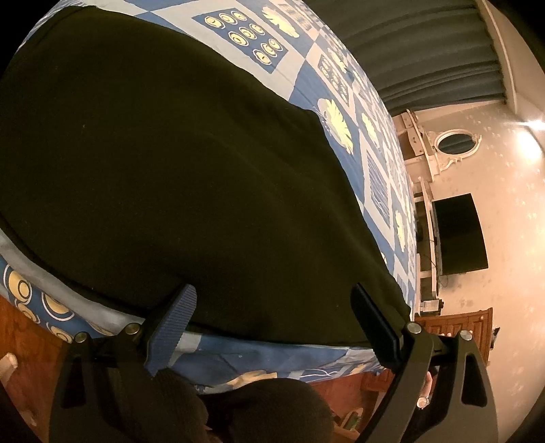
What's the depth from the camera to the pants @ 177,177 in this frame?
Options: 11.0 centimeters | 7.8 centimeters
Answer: 11.0 centimeters
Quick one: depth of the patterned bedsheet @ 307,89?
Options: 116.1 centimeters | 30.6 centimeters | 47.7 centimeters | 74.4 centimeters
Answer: 30.6 centimeters
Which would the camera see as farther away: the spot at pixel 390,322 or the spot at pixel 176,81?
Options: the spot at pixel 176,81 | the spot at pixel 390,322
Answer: the spot at pixel 176,81
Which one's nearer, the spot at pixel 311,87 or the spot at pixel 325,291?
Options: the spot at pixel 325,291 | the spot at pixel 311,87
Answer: the spot at pixel 325,291
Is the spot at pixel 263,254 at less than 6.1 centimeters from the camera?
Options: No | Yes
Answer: No
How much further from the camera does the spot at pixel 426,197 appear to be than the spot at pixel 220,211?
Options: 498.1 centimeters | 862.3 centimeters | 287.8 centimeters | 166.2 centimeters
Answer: 166.2 centimeters
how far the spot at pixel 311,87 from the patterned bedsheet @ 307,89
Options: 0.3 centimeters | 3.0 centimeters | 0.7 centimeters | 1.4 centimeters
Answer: 3.0 centimeters
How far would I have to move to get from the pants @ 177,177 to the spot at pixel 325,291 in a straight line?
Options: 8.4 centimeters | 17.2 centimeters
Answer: 17.2 centimeters
